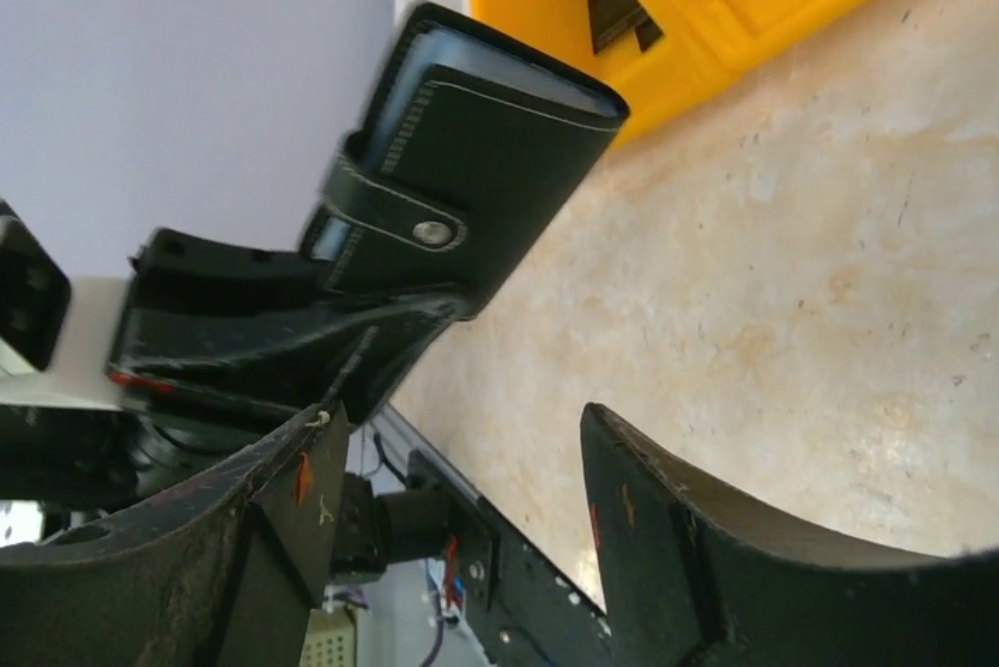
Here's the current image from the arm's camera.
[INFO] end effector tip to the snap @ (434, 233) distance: 3.0 in
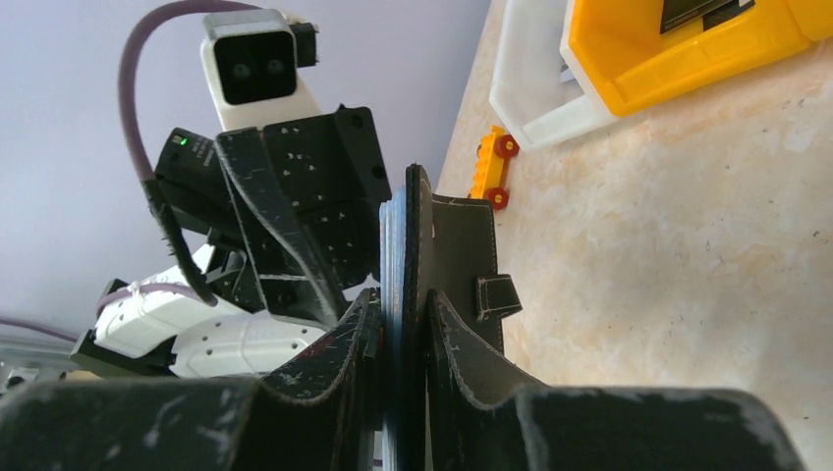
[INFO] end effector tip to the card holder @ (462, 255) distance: 1.4 in
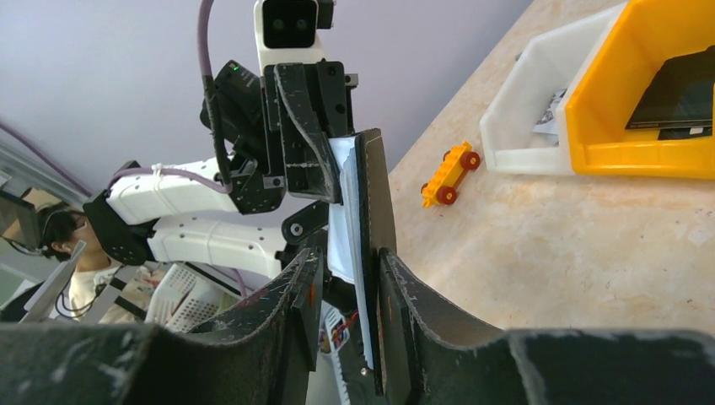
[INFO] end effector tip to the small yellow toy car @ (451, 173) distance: 16.8 in
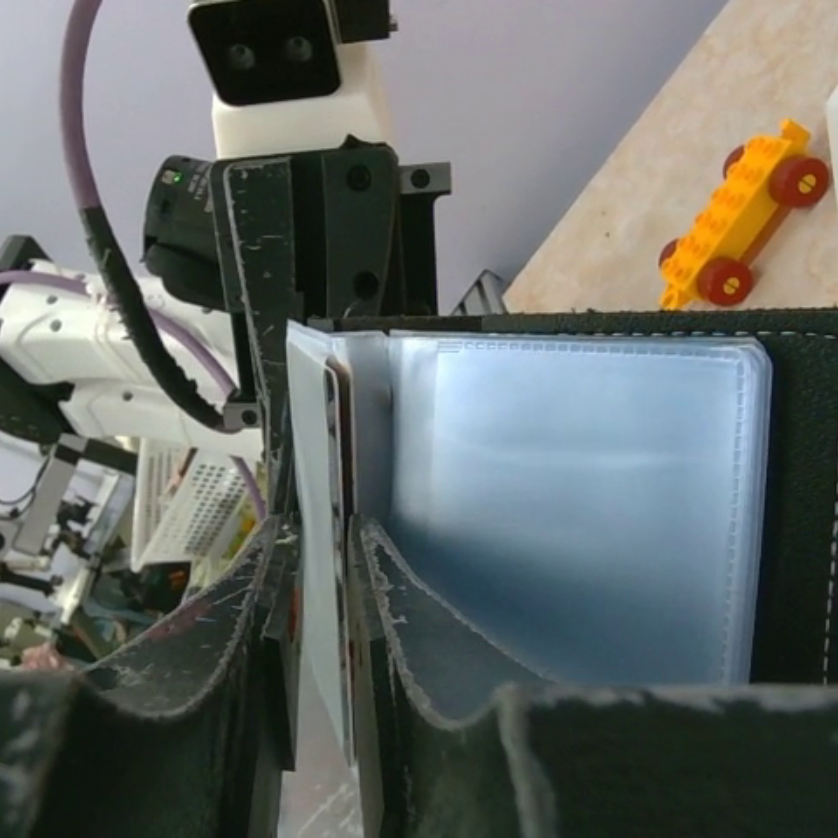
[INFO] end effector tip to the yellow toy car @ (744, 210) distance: 15.3 in
